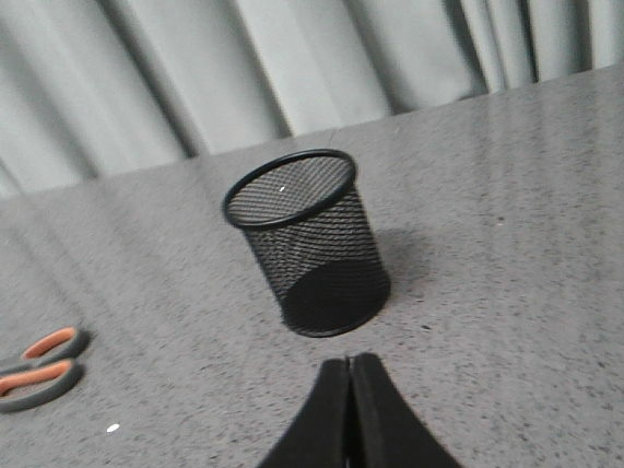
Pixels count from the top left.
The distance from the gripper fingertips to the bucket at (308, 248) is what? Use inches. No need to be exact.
My estimate: 8in.
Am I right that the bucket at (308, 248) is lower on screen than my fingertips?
No.
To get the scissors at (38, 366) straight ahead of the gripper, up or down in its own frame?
Shift down.
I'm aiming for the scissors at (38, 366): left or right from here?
Left.
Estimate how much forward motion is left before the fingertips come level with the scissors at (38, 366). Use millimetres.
257mm in the pointing direction.
